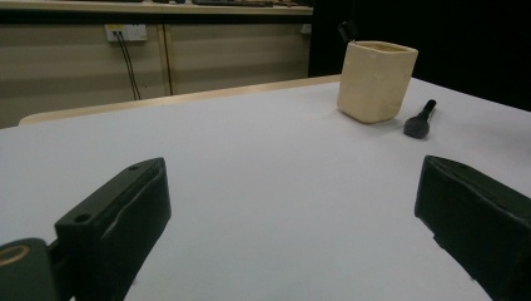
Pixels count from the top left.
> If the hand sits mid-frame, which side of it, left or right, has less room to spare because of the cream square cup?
Right
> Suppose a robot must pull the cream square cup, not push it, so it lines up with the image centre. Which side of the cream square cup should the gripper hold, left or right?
Left
